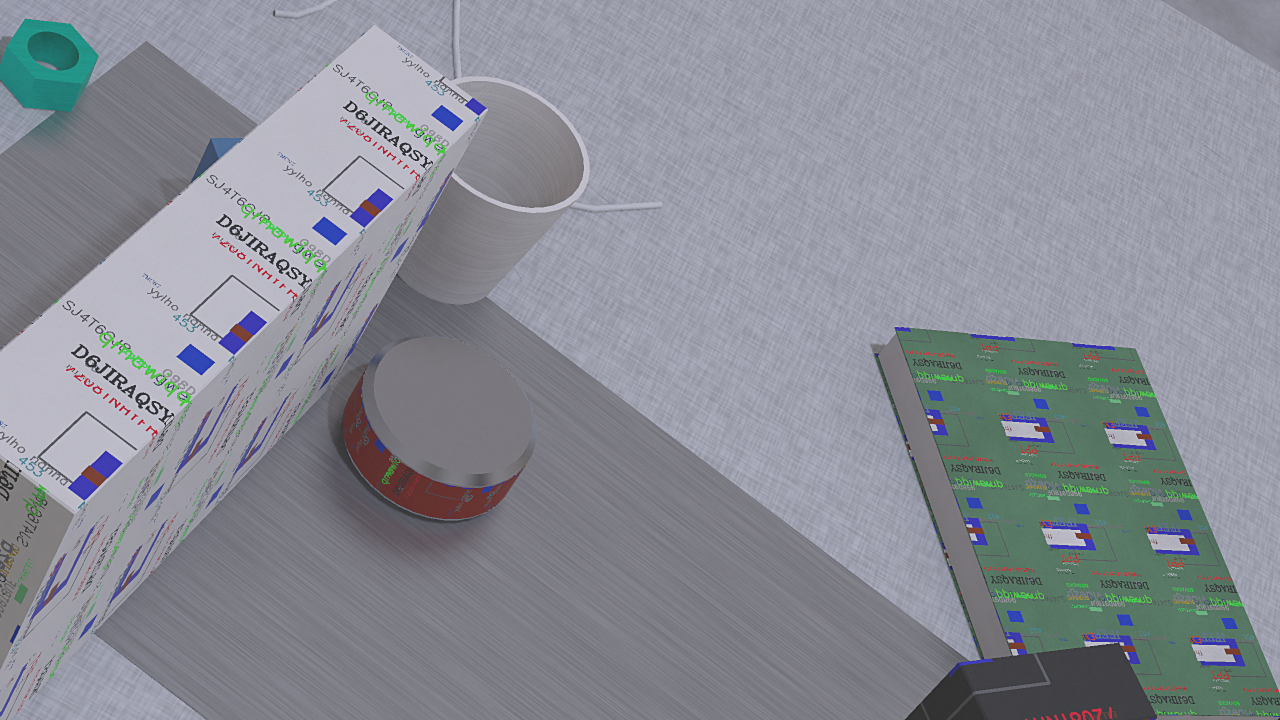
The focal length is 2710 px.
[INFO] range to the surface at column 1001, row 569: 1.33 meters.
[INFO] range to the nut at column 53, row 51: 1.30 meters.
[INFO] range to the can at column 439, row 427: 1.22 meters.
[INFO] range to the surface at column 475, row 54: 1.44 meters.
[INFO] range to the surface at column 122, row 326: 0.97 meters.
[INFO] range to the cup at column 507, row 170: 1.33 meters.
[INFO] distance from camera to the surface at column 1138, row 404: 1.45 meters.
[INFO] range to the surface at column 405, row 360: 1.23 meters.
